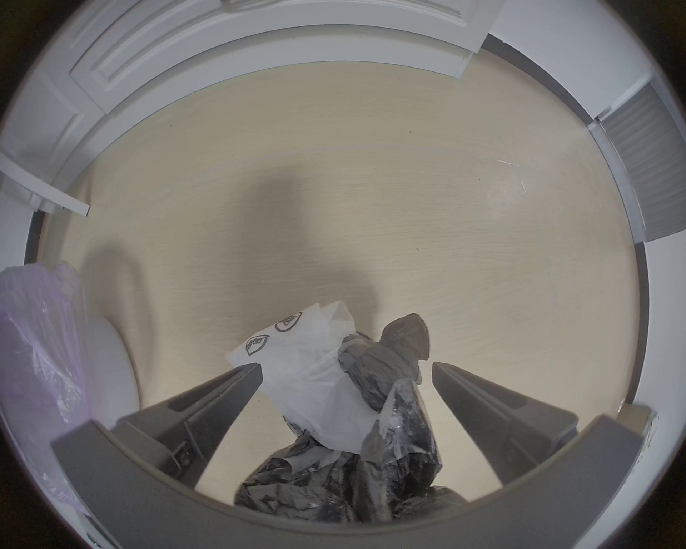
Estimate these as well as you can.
Of point column 379, row 152 and point column 200, row 339, which one is farther from the camera?
Point column 379, row 152
Find the depth of point column 499, row 340.
18.0 cm
Please report the distance between the lens and point column 302, row 249.
18.4 cm
How much distance separates the camera from point column 333, row 263?
18.3 cm
how far away is point column 426, row 289 from the camera in this shot
18.4 cm
how far away is point column 410, row 210 from the camera in this shot
19.5 cm
Any idea how far point column 333, row 263 is from point column 410, row 210?
10.5 cm
